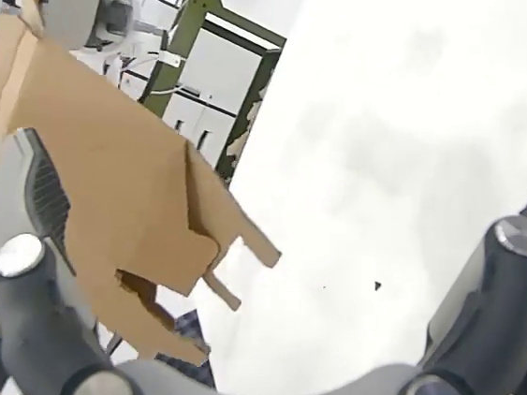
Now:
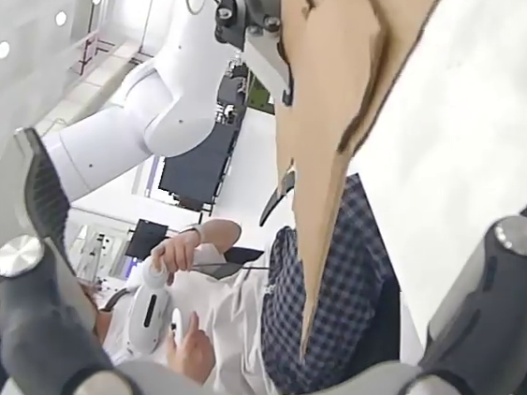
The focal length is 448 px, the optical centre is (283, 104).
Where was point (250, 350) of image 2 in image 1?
out of view
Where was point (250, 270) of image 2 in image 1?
out of view
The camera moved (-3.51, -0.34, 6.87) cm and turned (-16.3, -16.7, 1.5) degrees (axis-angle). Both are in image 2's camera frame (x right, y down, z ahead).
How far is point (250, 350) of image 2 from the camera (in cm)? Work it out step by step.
In image 1: out of view, so can't triangulate
Estimated depth ≈ 90.5 cm
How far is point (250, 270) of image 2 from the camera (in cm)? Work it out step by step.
In image 1: out of view, so can't triangulate
Estimated depth ≈ 103.6 cm
